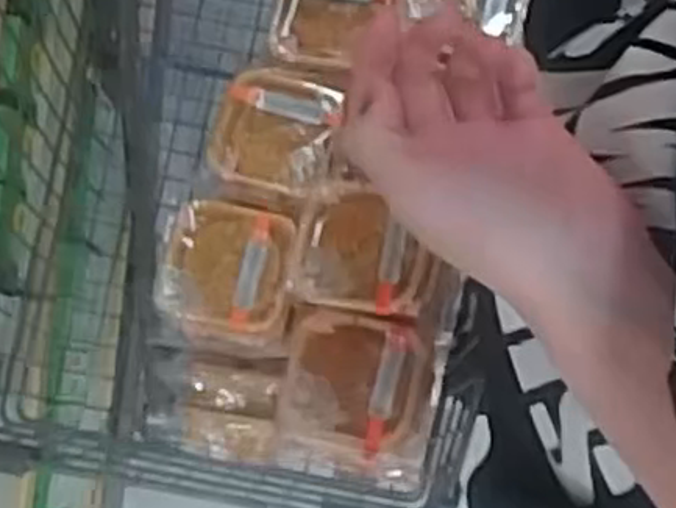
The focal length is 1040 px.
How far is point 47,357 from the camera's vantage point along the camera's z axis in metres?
0.92

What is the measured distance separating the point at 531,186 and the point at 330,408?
41.6 cm

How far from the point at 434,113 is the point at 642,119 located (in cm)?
7.8

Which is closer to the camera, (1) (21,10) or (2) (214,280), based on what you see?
(2) (214,280)

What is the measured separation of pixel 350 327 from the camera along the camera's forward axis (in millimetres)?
759

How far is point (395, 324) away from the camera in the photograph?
76.2 cm

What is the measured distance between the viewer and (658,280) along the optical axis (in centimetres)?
35.1

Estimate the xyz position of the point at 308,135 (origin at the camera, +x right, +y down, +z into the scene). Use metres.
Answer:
(-0.023, -0.091, 0.798)

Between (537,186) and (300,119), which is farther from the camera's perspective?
(300,119)

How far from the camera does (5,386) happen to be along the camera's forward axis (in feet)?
2.81

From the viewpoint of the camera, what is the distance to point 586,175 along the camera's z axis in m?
0.38

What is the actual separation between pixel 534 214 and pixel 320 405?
41.8cm

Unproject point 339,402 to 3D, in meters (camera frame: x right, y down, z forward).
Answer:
(0.001, 0.104, 0.742)

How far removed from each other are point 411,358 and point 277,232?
0.14 m

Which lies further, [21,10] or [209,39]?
[209,39]

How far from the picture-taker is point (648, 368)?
0.34m

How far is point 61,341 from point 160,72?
0.876ft

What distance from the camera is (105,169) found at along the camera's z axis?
963 millimetres

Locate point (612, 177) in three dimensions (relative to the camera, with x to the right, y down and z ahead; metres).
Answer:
(0.104, -0.029, 0.393)

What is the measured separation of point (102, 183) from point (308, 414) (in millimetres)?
348

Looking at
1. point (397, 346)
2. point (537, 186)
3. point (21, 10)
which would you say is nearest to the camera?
point (537, 186)

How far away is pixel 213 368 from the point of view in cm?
83.4

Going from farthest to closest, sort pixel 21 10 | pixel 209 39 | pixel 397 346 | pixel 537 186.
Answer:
pixel 209 39 → pixel 21 10 → pixel 397 346 → pixel 537 186
